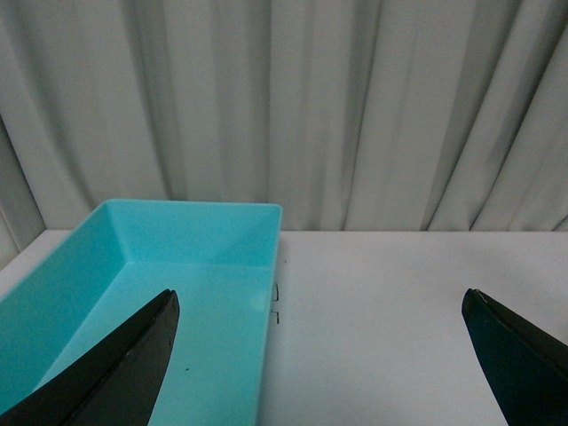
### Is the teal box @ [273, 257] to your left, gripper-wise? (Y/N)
Y

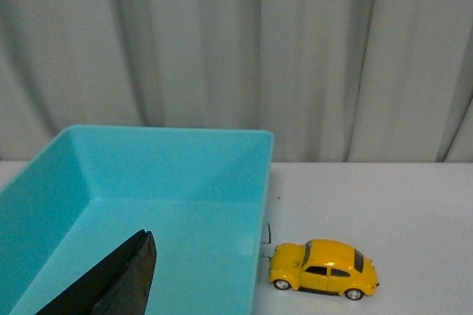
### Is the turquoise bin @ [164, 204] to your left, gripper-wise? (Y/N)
Y

